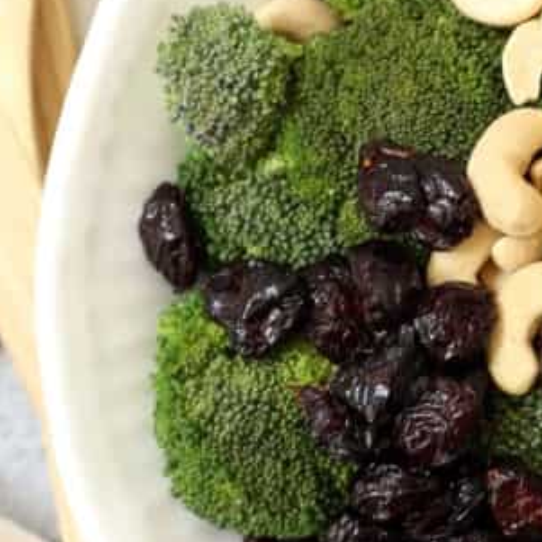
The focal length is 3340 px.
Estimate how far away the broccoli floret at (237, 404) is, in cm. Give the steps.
Endpoints: (197, 294), (197, 516)
Physical size ≈ 3.9 cm
Size in the image = 516 - 294 = 222 px
Depth = focal length * physical size / size in the image = 3340 * 3.9 / 222 = 58.7 cm
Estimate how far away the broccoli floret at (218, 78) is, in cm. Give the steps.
Endpoints: (226, 5), (226, 169)
Physical size ≈ 2.9 cm
Size in the image = 169 - 5 = 164 px
Depth = focal length * physical size / size in the image = 3340 * 2.9 / 164 = 59.1 cm
